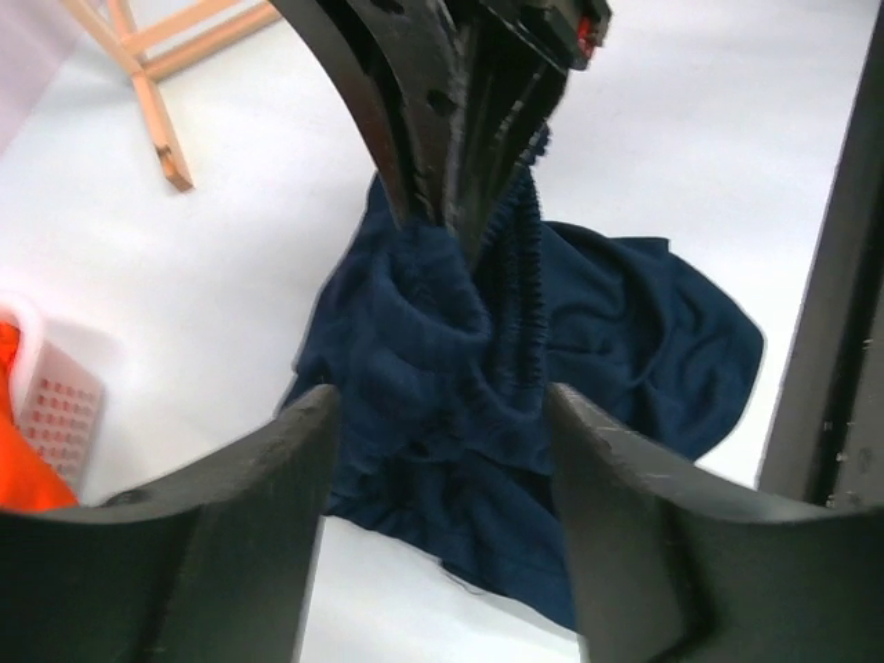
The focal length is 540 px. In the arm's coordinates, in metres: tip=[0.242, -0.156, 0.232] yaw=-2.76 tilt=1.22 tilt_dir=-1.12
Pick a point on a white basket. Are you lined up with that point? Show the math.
White basket: pixel (53, 392)
Where the gripper would land if it went straight down: (458, 420)
Gap right in the picture ~ -0.287 m
Gap up in the picture ~ 0.046 m
Picture right, in the arm's axes = (cos(yaw), sin(yaw)) = (cos(-2.76), sin(-2.76)) = (-0.928, -0.372)
Picture up, in the arm's axes = (-sin(yaw), cos(yaw)) = (0.372, -0.928)
Move = gap right * picture right + gap up * picture up = -0.287 * (-0.928, -0.372) + 0.046 * (0.372, -0.928) = (0.283, 0.064) m
Goal = tip + move = (0.242, -0.156) + (0.283, 0.064) = (0.525, -0.092) m
Distance to move = sqrt(0.283**2 + 0.064**2) = 0.290 m
Lined up (within 0.02 m)? 0.290 >= 0.02, so no
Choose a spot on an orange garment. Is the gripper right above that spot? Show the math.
Orange garment: pixel (32, 486)
Where the gripper would land if it went straight down: (458, 420)
Gap right in the picture ~ -0.229 m
Gap up in the picture ~ -0.017 m
Picture right, in the arm's axes = (cos(yaw), sin(yaw)) = (cos(-2.76), sin(-2.76)) = (-0.928, -0.372)
Picture up, in the arm's axes = (-sin(yaw), cos(yaw)) = (0.372, -0.928)
Move = gap right * picture right + gap up * picture up = -0.229 * (-0.928, -0.372) + (-0.017) * (0.372, -0.928) = (0.206, 0.101) m
Goal = tip + move = (0.242, -0.156) + (0.206, 0.101) = (0.448, -0.055) m
Distance to move = sqrt(0.206**2 + 0.101**2) = 0.229 m
Lined up (within 0.02 m)? 0.229 >= 0.02, so no
